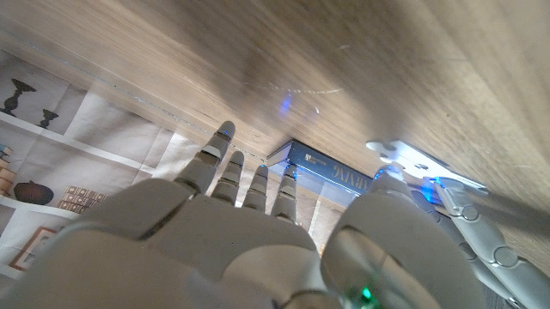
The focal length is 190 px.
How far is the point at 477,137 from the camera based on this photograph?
9.6 centimetres

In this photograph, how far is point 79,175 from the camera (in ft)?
1.650

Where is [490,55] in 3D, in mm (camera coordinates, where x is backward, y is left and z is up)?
(-60, -67, 31)

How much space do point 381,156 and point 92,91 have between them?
2.135ft

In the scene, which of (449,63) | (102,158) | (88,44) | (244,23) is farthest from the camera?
(102,158)

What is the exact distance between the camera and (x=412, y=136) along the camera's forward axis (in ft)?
0.385

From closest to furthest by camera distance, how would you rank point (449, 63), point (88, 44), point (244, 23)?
point (449, 63) < point (244, 23) < point (88, 44)

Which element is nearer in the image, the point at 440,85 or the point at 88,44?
the point at 440,85

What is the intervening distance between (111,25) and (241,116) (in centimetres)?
11.6

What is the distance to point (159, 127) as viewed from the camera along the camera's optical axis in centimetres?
57.0

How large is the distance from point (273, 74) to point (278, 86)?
11 millimetres

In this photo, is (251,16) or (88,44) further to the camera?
(88,44)

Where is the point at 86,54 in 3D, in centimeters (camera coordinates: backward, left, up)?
(-22.6, 22.6, 11.6)

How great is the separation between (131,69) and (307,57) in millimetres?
215

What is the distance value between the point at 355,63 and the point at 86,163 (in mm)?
690

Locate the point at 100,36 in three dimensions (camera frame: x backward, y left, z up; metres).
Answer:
(-0.163, 0.151, 0.098)

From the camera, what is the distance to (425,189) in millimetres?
181

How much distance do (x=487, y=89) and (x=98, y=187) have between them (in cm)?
72.2

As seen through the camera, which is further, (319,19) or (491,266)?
(491,266)

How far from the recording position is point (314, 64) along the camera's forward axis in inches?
3.72

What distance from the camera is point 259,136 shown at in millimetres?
249

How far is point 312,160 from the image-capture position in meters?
0.205

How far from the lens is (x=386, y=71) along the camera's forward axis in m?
0.081
